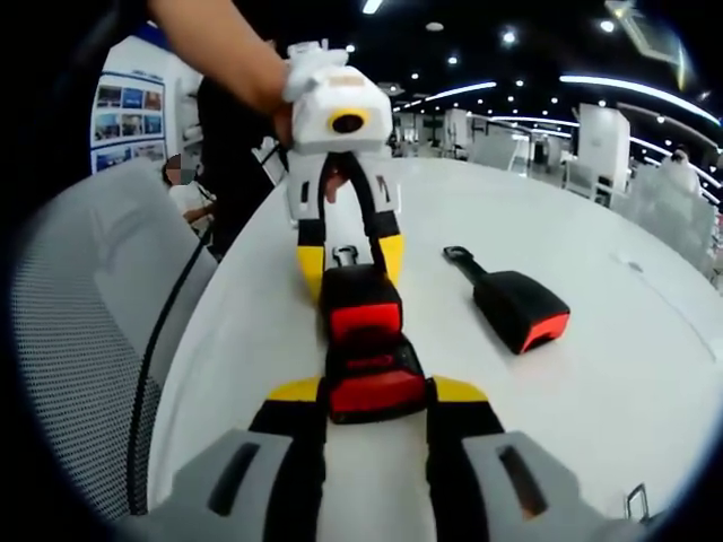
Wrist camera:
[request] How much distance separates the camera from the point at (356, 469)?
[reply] About 0.085 m.
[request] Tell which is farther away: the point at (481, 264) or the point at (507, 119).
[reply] The point at (507, 119).
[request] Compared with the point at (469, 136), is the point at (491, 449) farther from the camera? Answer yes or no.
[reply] No.
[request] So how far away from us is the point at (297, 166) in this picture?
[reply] About 0.170 m.
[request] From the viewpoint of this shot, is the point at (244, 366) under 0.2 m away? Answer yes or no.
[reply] Yes.
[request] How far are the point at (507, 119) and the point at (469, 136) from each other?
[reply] About 1.176 m.
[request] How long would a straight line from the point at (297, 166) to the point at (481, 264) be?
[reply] About 0.203 m.
